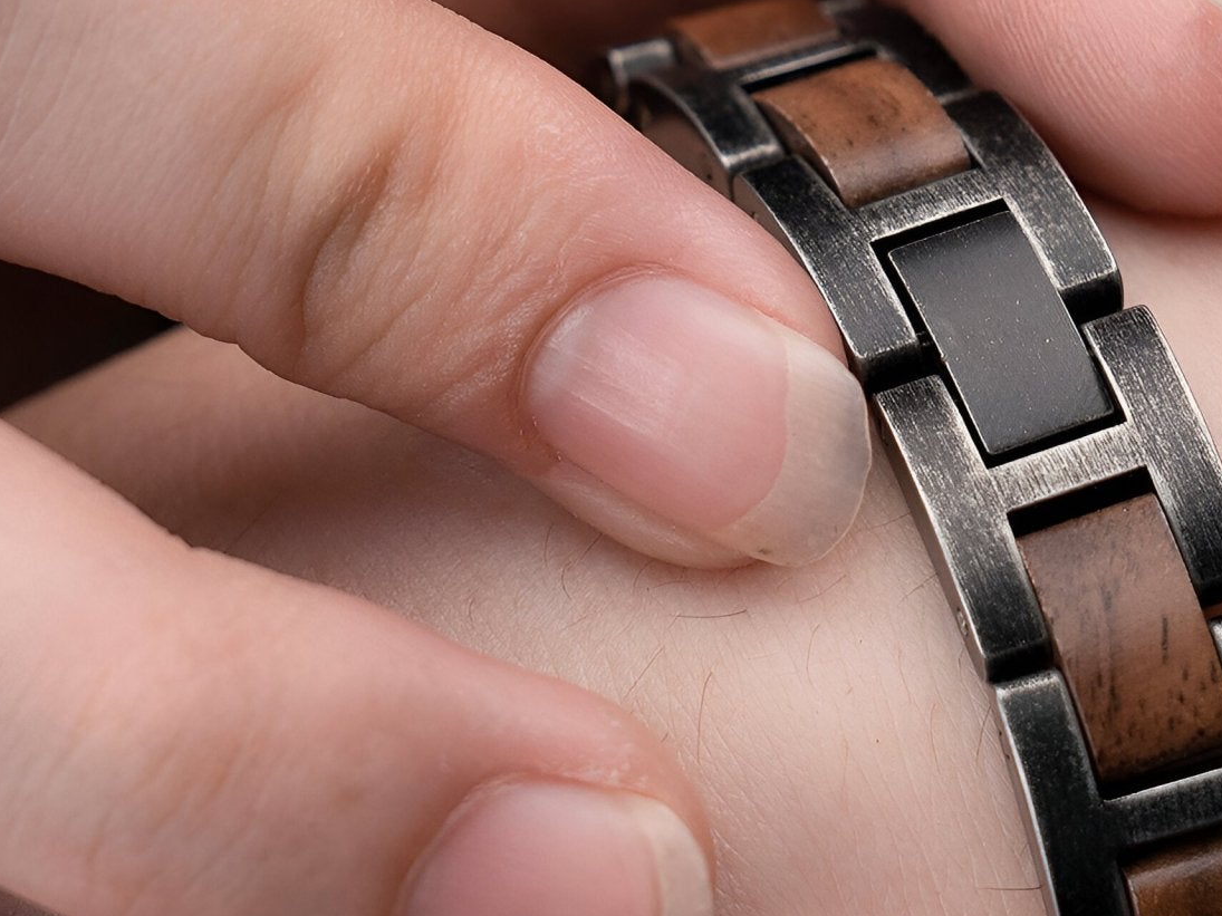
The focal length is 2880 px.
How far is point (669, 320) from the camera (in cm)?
12.1
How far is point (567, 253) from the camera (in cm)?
12.1
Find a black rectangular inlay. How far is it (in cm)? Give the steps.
Position in the image: (1002, 333)
Edges: (940, 229), (1061, 435)
Apparent size = √((1061 − 940)² + (435 − 229)²) = 239 px
Actual size ≈ 1.0 cm
Depth = focal length × actual size / apparent size = 2880 × 1.0 / 239 = 12.1 cm
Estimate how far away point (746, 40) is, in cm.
13.9
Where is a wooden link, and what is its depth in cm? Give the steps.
Position in the image: (1132, 643)
Edges: (1084, 514), (1183, 773)
Apparent size = √((1183 − 1084)² + (773 − 514)²) = 277 px
Actual size ≈ 1.1 cm
Depth = focal length × actual size / apparent size = 2880 × 1.1 / 277 = 11.4 cm
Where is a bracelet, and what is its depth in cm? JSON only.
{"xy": [1094, 750], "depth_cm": 11.8}
